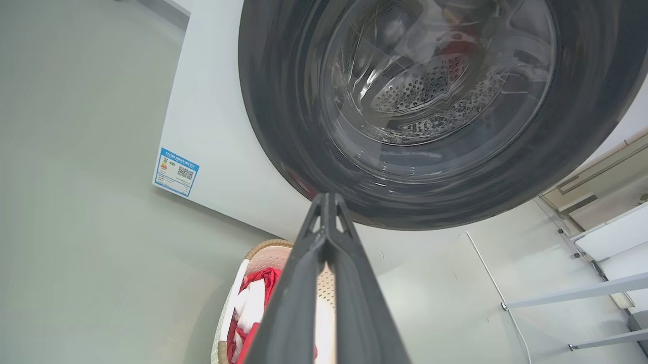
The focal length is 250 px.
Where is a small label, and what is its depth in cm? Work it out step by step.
Pixel: (176, 173)
Endpoints: (158, 165), (194, 180)
Size in the image = sqrt((194 - 158)^2 + (180 - 165)^2) = 39 px
Real size: about 7.2 cm
Distance from the camera = focal length * real size / size in the image = 250 * 7.2 / 39 = 46.2 cm
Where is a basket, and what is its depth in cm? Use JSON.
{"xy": [269, 254], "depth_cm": 45.6}
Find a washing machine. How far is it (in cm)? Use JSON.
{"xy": [423, 106], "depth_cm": 38.4}
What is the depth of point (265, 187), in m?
0.480
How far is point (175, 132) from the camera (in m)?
0.411
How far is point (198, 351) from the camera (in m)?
0.408
